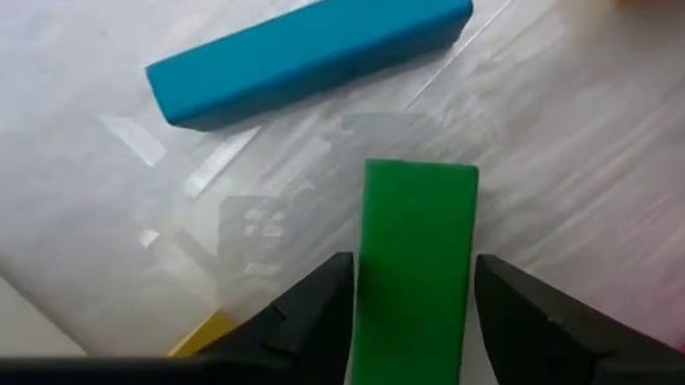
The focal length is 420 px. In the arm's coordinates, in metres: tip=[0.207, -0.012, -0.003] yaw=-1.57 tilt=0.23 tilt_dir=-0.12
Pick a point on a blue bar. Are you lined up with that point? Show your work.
Blue bar: pixel (308, 46)
Spot straight below the gripper: (419, 267)
Gap right in the picture ~ -0.025 m
Gap up in the picture ~ 0.053 m
Picture right, in the arm's axes = (cos(yaw), sin(yaw)) = (cos(-1.57), sin(-1.57)) = (0.001, -1.000)
Picture up, in the arm's axes = (-sin(yaw), cos(yaw)) = (1.000, 0.001)
Move = gap right * picture right + gap up * picture up = -0.025 * (0.001, -1.000) + 0.053 * (1.000, 0.001) = (0.053, 0.025) m
Goal = tip + move = (0.207, -0.012) + (0.053, 0.025) = (0.260, 0.013) m
Distance to move = sqrt(0.053**2 + 0.025**2) = 0.059 m
Lined up (within 0.02 m)? 0.059 >= 0.02, so no
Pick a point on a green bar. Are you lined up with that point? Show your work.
Green bar: pixel (414, 274)
Spot straight below the gripper: (419, 267)
Gap right in the picture ~ -0.003 m
Gap up in the picture ~ 0.004 m
Picture right, in the arm's axes = (cos(yaw), sin(yaw)) = (cos(-1.57), sin(-1.57)) = (0.001, -1.000)
Picture up, in the arm's axes = (-sin(yaw), cos(yaw)) = (1.000, 0.001)
Move = gap right * picture right + gap up * picture up = -0.003 * (0.001, -1.000) + 0.004 * (1.000, 0.001) = (0.004, 0.003) m
Goal = tip + move = (0.207, -0.012) + (0.004, 0.003) = (0.211, -0.009) m
Distance to move = sqrt(0.004**2 + 0.003**2) = 0.005 m
Lined up (within 0.02 m)? 0.005 < 0.02, so yes
